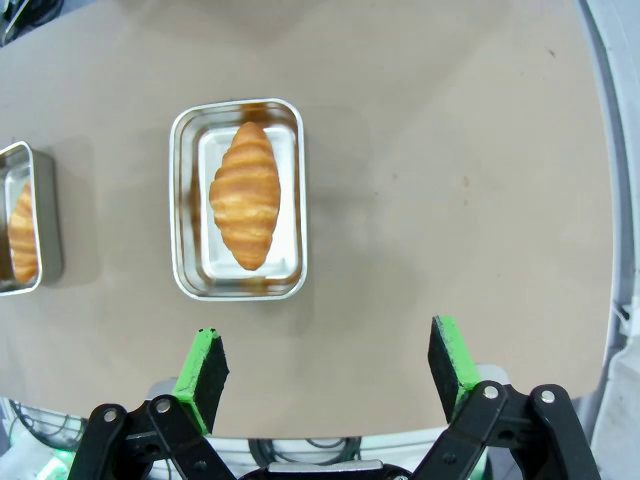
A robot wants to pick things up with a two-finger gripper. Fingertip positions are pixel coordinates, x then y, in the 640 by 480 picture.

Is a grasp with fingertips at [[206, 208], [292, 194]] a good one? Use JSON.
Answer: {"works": true}

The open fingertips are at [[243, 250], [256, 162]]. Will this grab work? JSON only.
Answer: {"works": false, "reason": "too_narrow"}

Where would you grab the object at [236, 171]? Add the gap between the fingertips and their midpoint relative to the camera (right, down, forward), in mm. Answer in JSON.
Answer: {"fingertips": [[206, 200], [291, 191]], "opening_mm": 87, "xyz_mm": [-72, -50, 351]}

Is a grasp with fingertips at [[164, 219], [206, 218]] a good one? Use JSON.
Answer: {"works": true}

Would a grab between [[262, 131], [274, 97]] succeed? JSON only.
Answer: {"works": true}

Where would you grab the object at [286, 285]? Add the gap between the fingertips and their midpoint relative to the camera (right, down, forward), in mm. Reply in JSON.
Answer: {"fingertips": [[162, 188], [207, 201]], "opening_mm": 55, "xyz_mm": [-144, -54, 361]}

